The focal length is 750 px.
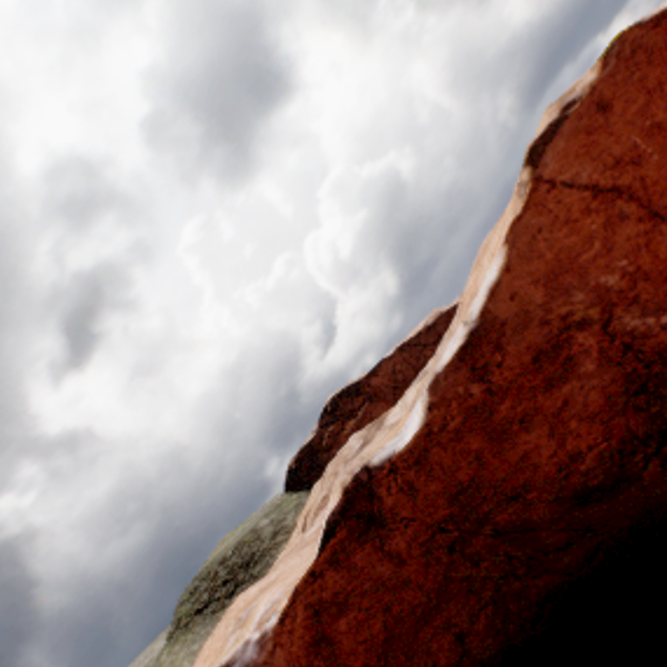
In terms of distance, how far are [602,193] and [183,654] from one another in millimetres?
50136

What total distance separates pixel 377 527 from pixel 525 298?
6.17 meters

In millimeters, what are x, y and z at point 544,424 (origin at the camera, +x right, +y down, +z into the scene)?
(4711, 2113, 16414)

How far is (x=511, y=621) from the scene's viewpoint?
18362mm

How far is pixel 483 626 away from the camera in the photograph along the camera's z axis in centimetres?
1820

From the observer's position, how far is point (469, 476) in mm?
16692

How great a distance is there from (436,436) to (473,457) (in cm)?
104

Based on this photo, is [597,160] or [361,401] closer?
[597,160]

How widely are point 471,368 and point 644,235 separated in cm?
515

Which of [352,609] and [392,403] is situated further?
[392,403]

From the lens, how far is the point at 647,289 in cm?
1679

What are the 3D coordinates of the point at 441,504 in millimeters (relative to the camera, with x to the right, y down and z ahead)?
(2532, 4048, 16959)

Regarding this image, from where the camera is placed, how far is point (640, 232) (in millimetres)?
17191

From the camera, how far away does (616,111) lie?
1834 centimetres

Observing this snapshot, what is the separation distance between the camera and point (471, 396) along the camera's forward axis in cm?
1607

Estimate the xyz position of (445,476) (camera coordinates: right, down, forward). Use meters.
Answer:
(2.58, 3.33, 16.67)

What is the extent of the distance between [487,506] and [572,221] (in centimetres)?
672

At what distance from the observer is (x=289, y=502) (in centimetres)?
6492

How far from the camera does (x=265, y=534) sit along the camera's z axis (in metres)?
59.9

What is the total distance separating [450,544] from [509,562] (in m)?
1.77

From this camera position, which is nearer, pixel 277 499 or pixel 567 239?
pixel 567 239
